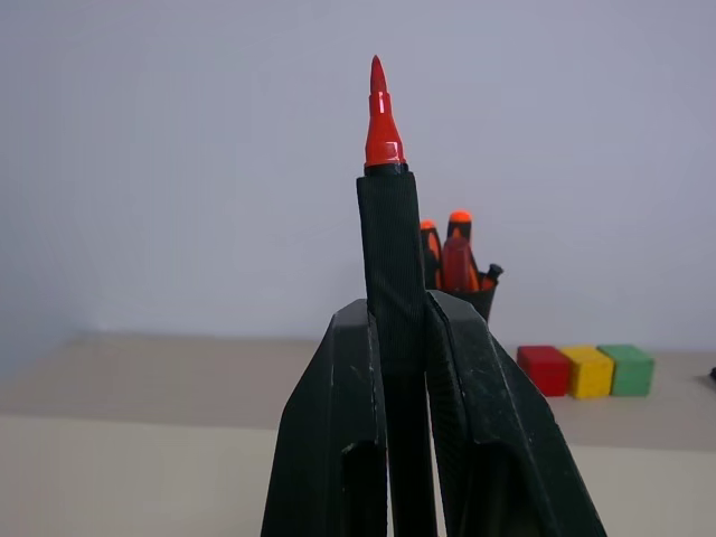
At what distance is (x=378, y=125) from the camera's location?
101 mm

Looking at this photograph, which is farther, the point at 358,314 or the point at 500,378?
the point at 358,314

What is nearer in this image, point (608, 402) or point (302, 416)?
point (302, 416)

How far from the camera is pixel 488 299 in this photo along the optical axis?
0.424 metres

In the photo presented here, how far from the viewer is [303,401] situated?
6.8 centimetres

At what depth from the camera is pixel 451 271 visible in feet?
1.356

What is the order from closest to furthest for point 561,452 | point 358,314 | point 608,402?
point 561,452 → point 358,314 → point 608,402

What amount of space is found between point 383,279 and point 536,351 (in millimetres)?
423

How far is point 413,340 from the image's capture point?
9.2 cm

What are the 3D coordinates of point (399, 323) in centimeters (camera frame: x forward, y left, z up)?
(9.3, -0.9, -1.1)

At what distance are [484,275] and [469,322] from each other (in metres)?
0.383

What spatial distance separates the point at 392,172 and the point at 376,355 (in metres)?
0.042

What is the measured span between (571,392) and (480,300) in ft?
0.479

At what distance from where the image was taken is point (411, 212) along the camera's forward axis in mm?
96

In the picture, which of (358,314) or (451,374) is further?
(358,314)

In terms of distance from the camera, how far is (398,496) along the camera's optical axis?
93 mm

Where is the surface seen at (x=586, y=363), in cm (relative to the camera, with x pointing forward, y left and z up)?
(44.1, -22.8, -9.3)

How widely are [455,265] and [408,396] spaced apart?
329mm

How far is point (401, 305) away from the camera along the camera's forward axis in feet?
0.306

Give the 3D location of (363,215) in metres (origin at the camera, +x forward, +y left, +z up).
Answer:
(0.098, -0.001, 0.012)

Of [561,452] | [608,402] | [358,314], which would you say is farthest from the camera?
[608,402]

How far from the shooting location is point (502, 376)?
6.8 cm
